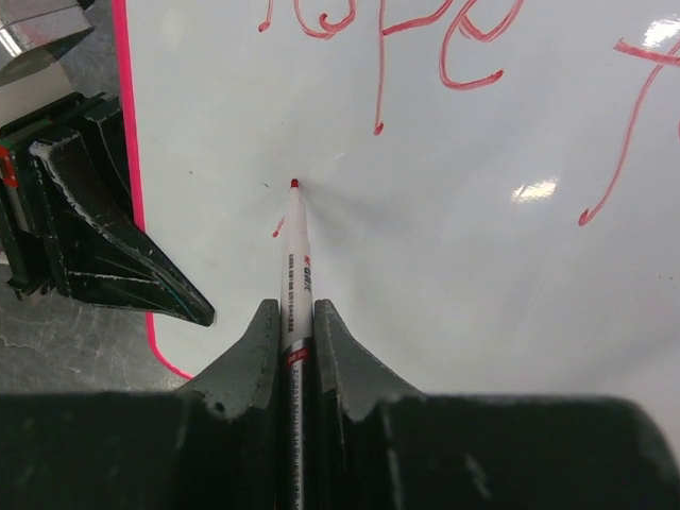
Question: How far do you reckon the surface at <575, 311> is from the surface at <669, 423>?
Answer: 6.9cm

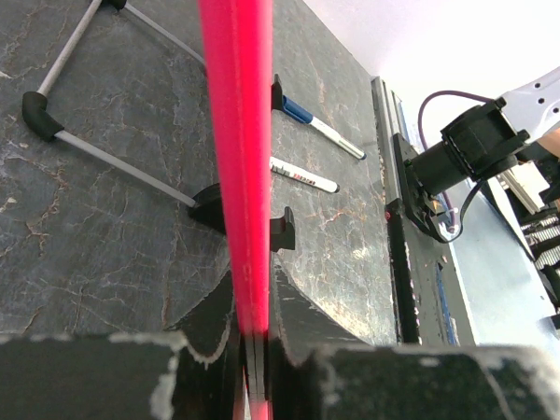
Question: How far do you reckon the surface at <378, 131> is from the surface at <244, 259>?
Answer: 61.1cm

